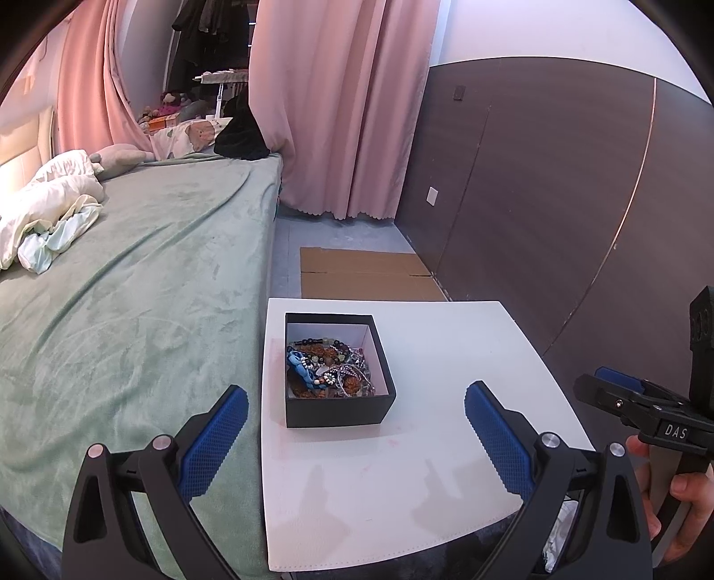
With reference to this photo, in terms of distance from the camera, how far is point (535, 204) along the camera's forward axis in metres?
0.74

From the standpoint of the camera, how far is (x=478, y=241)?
3.481 ft

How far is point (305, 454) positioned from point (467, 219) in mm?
1175

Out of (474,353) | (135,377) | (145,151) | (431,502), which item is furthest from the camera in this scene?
(145,151)

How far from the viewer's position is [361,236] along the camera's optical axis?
66.78 inches

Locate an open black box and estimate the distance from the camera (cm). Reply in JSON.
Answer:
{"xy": [339, 411], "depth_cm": 24.9}

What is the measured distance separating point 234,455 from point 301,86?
1708mm

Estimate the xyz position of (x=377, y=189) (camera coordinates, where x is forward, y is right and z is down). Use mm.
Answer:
(1661, 131, -743)

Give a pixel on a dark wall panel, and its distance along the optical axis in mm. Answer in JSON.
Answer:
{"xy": [558, 201], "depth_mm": 646}

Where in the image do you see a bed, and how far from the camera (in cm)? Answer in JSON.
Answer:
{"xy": [134, 277], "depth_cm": 38.9}

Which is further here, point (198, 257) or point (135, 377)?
point (198, 257)

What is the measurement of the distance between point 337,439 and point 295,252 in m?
1.27

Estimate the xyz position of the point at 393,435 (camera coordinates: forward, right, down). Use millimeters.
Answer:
(277, 41, 144)

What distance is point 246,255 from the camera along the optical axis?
0.52 metres

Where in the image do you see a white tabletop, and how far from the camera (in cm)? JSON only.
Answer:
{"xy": [469, 357], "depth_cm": 38.9}

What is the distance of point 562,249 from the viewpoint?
65.5 centimetres

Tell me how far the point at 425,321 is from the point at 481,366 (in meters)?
0.12

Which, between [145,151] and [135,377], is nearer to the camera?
[135,377]

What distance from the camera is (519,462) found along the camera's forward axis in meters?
0.06

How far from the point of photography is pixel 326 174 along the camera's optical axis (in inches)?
60.80

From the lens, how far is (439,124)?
1246 millimetres
